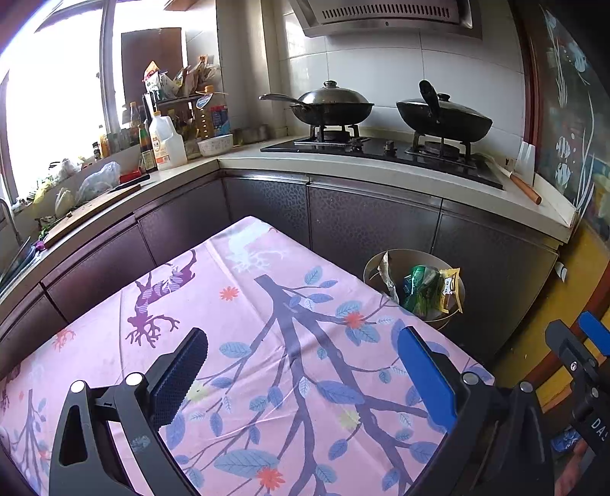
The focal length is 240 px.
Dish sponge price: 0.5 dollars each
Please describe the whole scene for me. This is a kitchen with a pale counter running along the walls, dark cabinets below it and two lidded pans on a gas stove. Bottles and other supplies are gathered near a bright window on the left. In front is a surface covered with a pink cloth printed with branches, leaves and deer, with black and blue gripper parts at the bottom and right edges.
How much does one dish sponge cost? One dish sponge costs 0.5 dollars.
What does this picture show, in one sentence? It shows a home kitchen with pans on a stove, a cluttered counter and a pink patterned cloth in front, seen past parts of a gripper.
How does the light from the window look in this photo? Very bright and overexposed.
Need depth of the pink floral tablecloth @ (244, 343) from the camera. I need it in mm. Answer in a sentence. That's 298 mm.
